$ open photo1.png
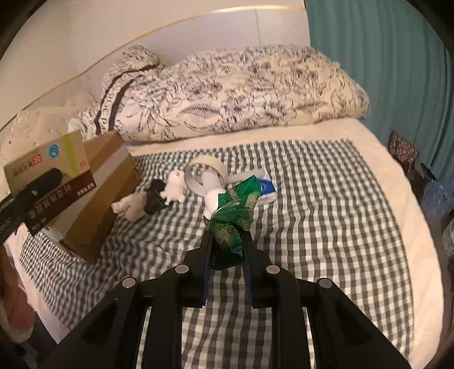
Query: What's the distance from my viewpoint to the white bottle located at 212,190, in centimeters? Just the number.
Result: 30
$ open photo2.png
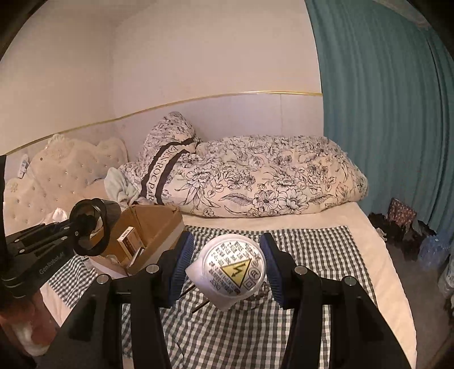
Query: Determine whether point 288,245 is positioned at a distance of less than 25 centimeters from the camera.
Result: No
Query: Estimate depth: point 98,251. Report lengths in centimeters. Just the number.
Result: 14
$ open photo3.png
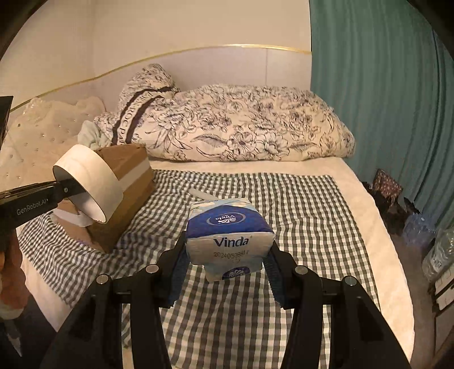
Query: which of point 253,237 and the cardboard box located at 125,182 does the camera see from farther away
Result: cardboard box located at 125,182
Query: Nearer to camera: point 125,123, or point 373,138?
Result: point 125,123
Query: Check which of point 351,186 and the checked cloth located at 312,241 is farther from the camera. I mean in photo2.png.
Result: point 351,186
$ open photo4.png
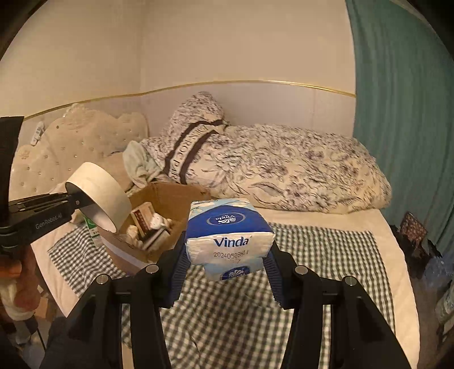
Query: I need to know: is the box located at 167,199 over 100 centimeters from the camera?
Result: No
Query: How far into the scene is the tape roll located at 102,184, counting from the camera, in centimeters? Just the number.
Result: 13
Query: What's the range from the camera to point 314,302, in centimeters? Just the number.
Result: 5
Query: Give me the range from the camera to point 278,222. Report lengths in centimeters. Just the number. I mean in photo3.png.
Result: 40
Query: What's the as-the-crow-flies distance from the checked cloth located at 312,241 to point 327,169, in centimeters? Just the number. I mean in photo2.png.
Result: 39
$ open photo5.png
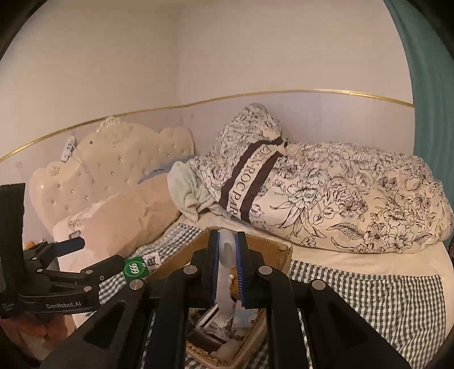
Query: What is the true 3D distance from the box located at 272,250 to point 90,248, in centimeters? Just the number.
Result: 69
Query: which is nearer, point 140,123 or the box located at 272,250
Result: box located at 272,250
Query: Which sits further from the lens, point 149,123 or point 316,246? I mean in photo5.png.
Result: point 149,123
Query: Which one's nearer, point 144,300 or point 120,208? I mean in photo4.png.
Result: point 144,300
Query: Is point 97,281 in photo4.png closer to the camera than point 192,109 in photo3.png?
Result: Yes
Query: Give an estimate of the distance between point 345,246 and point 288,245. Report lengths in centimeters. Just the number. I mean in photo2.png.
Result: 20
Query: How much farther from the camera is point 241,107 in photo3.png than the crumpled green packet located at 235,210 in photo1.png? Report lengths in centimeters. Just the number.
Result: 62
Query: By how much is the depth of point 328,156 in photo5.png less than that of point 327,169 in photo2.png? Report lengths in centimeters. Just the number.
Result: 9
